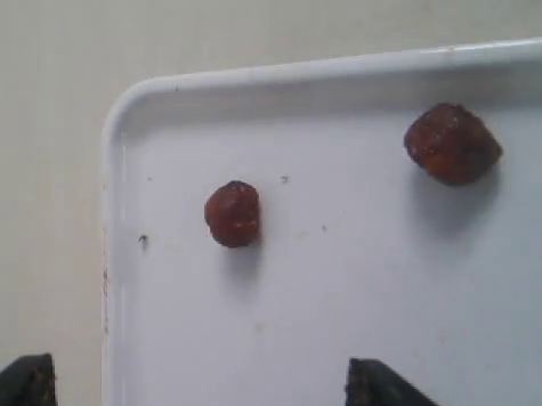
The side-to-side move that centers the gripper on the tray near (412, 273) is 2.8 in right.
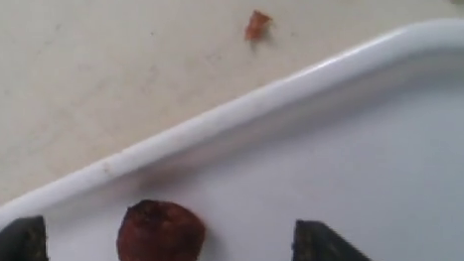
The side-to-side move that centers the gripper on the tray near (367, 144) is 2.1 in right.
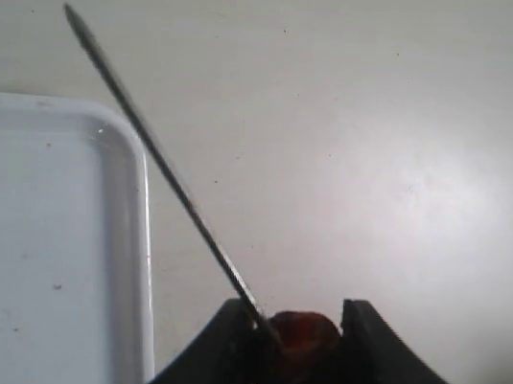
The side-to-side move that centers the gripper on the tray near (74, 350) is 4.3 in left.
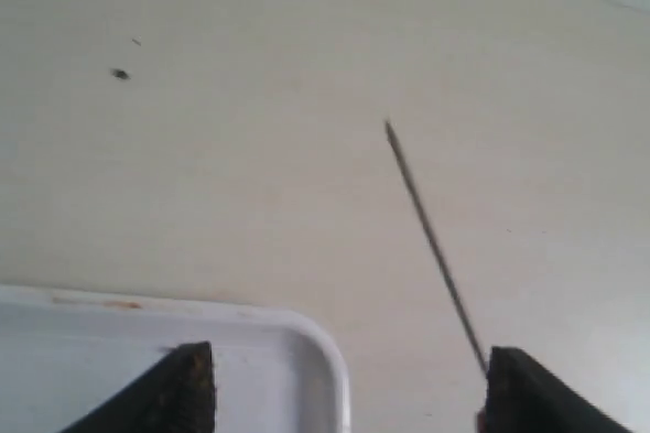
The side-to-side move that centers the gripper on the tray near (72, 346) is 4.2 in left.
